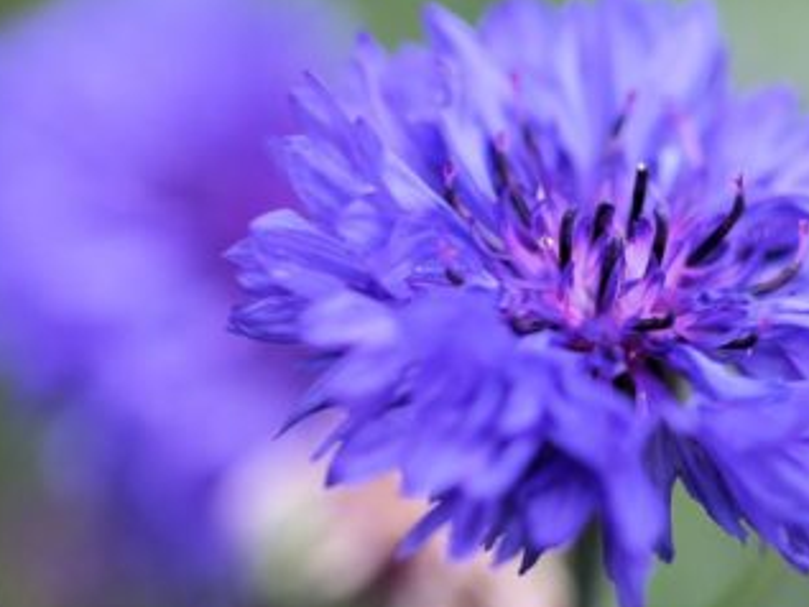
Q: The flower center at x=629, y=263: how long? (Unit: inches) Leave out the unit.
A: 0.8
